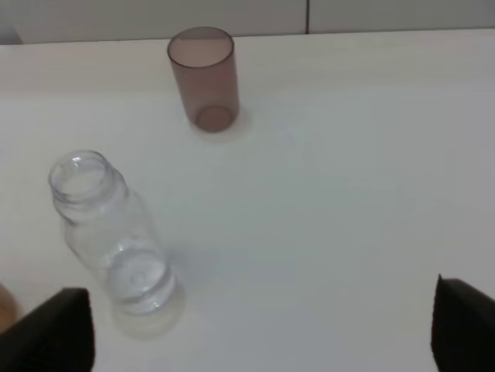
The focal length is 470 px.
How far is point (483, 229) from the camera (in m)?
0.456
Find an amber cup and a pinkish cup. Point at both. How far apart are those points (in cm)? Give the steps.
Amber cup: at (4, 306), depth ≈ 41.3 cm
Pinkish cup: at (203, 77), depth ≈ 49.6 cm
Offset across the image ≈ 27.3 cm
Depth offset = 49.6 − 41.3 = 8.3 cm
Straight-line distance = √(offset across the image² + depth offset²) = √(27.3² + 8.3²) = 28.5 cm
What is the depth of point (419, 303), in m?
0.411
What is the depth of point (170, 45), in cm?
51.7
